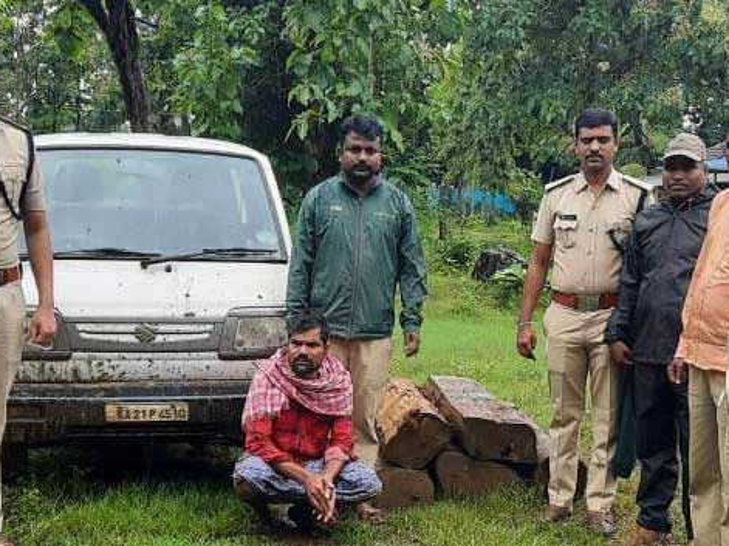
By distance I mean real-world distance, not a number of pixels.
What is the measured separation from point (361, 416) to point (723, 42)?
12049 mm

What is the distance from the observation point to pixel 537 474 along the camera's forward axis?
553cm

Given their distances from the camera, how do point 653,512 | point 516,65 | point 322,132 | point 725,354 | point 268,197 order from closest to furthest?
point 725,354 < point 653,512 < point 268,197 < point 322,132 < point 516,65

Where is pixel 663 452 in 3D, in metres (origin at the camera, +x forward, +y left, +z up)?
(4.73, -1.33, -0.80)

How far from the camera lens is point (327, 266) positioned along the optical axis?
4.78m

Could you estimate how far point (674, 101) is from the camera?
51.5 feet

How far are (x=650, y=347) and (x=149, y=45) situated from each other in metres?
10.2

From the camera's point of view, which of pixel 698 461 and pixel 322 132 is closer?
pixel 698 461

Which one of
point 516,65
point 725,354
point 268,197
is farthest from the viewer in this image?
point 516,65

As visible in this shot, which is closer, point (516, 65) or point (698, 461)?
point (698, 461)

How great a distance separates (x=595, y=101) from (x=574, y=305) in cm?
1172

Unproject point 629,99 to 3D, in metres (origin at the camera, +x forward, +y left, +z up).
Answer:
(15.40, -3.84, 2.52)

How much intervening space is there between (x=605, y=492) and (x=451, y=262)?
44.0ft

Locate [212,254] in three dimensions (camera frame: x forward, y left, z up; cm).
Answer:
(511, 76, 9)

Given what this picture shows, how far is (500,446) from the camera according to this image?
5.37 metres

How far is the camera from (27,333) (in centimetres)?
444

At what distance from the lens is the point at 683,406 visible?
4.63m

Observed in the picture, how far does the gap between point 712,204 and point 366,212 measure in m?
1.50

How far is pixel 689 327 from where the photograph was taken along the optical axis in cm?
419

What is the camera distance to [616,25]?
51.3 feet

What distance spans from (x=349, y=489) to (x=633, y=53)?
12843 mm

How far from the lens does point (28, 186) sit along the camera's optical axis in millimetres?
4178

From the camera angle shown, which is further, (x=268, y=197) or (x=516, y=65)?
(x=516, y=65)
